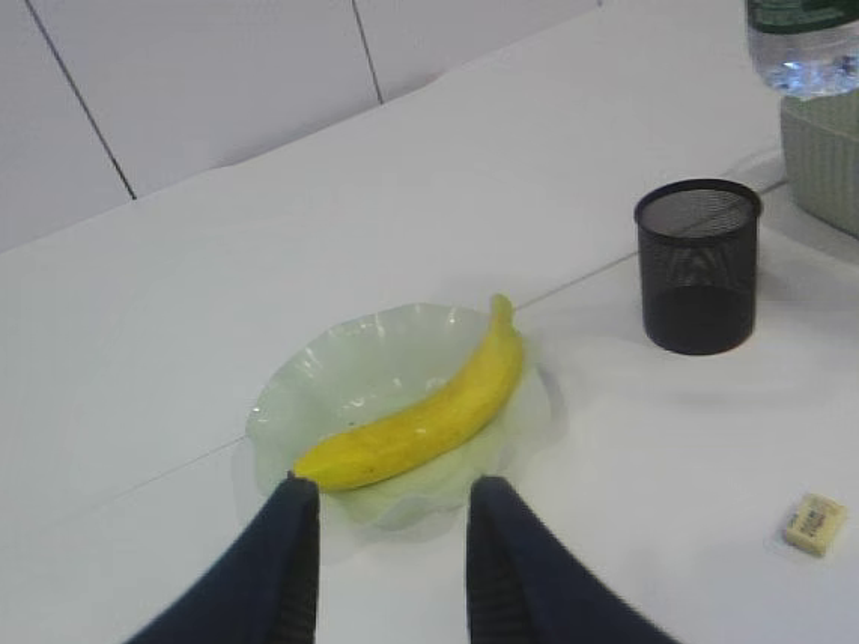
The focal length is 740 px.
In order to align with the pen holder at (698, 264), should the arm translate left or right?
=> Right
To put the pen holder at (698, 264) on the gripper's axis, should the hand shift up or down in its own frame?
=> Down
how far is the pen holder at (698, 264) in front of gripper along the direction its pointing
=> Approximately 38.9 centimeters
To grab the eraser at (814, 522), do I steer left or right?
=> Right
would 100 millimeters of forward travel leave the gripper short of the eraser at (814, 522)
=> Yes
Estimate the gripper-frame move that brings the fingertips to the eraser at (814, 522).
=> Right: 24.0 centimeters, down: 17.5 centimeters and forward: 25.3 centimeters
